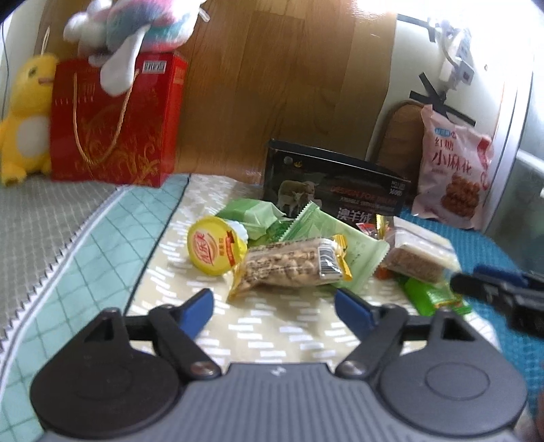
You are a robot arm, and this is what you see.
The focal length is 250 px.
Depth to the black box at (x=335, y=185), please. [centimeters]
It's roughly 30.0cm from the lens.
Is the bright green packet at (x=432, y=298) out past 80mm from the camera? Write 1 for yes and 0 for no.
1
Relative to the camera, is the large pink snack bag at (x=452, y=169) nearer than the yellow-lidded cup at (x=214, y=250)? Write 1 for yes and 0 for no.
0
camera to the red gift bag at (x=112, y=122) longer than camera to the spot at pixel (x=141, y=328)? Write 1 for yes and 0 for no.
1
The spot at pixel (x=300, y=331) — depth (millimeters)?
About 158mm from the camera.
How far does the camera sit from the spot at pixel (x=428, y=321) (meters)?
The camera is 0.081m from the spot at pixel (x=428, y=321).
